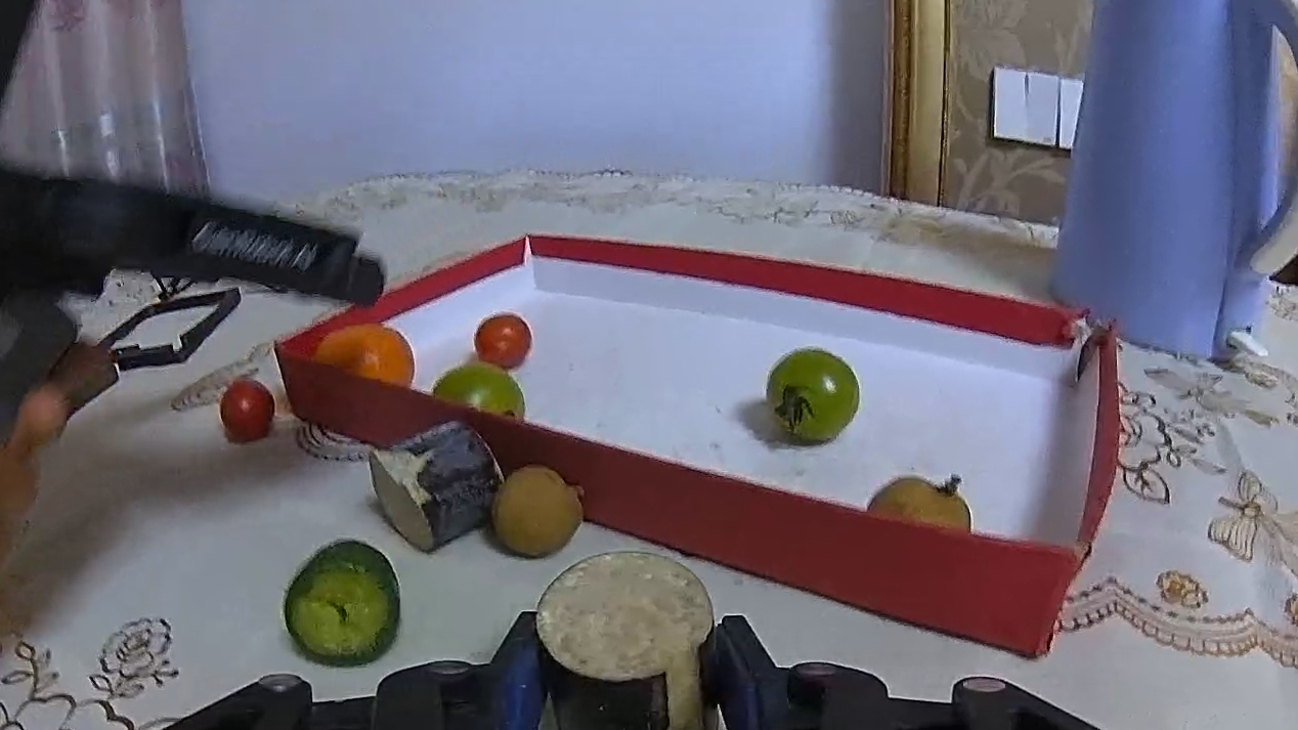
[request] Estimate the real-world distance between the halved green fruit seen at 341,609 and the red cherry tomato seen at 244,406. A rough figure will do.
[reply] Approximately 16 cm.
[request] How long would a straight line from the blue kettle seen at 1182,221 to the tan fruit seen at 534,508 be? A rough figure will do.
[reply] Approximately 38 cm.
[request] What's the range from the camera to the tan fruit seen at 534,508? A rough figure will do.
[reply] Approximately 23 cm.
